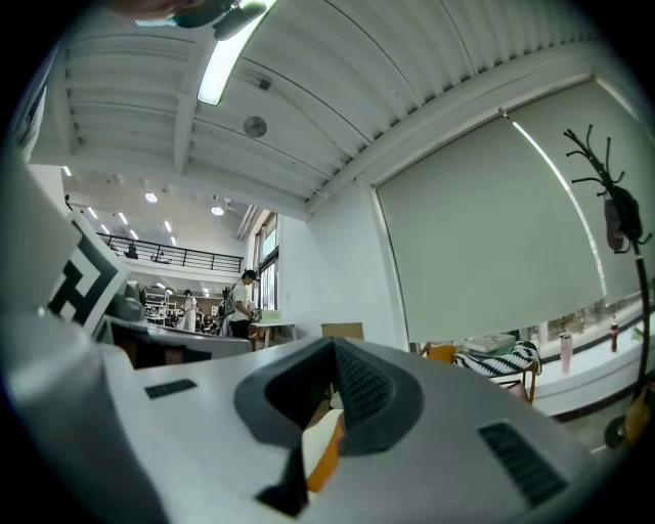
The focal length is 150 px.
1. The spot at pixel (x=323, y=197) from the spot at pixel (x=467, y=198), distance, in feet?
about 5.5 feet
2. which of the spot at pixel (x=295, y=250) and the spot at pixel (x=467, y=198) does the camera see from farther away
the spot at pixel (x=295, y=250)
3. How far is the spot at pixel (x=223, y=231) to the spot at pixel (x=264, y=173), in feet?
about 20.0 feet
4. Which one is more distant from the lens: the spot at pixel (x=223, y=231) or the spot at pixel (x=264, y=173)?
the spot at pixel (x=223, y=231)
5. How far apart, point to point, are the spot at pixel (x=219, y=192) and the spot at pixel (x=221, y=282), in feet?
about 19.1 feet
